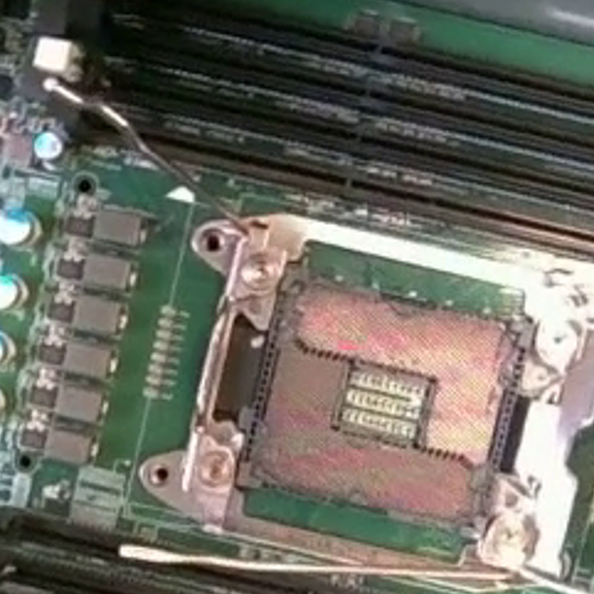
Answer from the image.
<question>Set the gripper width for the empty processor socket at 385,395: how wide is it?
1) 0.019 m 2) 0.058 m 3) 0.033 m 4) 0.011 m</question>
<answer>2) 0.058 m</answer>
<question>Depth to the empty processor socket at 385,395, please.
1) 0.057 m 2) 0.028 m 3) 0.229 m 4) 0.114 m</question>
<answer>3) 0.229 m</answer>
